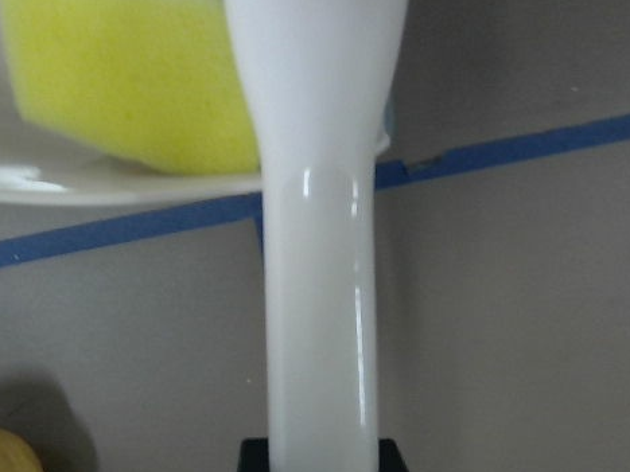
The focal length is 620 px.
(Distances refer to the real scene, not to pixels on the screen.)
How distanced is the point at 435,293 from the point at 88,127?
5.85 inches

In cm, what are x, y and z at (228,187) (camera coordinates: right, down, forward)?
(-2.6, -1.4, 18.5)

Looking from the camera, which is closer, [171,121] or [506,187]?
[171,121]

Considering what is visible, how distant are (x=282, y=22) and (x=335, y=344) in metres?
0.068

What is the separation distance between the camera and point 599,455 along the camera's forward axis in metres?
0.288

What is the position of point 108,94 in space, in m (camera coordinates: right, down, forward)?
(-0.060, -0.041, 0.180)

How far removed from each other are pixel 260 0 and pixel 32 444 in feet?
0.661

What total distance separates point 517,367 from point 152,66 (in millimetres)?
194

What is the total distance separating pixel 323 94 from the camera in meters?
0.131

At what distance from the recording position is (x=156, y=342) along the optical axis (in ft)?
0.790

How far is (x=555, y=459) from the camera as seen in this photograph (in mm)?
284

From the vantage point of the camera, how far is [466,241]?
0.253 m

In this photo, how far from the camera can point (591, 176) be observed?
0.256 meters

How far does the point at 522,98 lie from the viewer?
24.4 cm

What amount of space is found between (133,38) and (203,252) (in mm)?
89

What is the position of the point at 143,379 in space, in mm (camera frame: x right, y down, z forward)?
(-68, 57, 243)

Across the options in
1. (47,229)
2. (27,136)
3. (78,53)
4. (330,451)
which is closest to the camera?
(330,451)

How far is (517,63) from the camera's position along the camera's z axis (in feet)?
0.789

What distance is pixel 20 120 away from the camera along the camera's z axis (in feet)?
0.673

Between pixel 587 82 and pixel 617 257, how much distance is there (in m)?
0.074

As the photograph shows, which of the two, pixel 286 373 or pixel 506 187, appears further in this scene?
pixel 506 187

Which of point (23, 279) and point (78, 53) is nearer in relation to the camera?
point (78, 53)

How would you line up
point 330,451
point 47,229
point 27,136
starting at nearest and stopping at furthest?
point 330,451 → point 27,136 → point 47,229
